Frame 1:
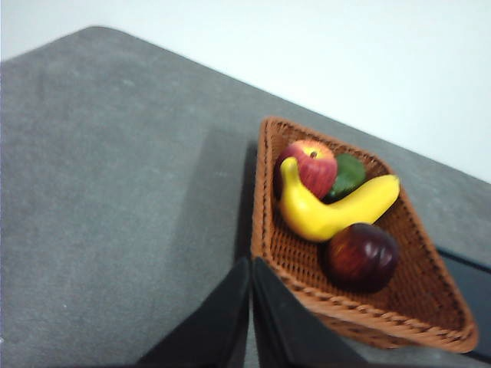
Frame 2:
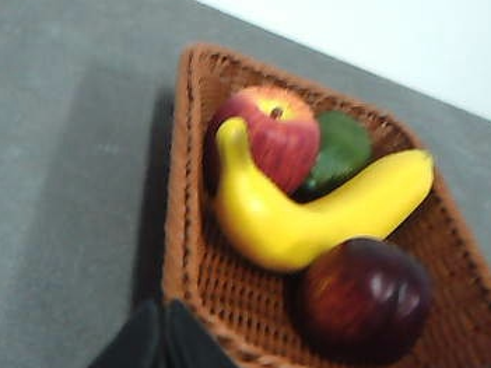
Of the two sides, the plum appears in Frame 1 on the right.
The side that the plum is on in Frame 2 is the right.
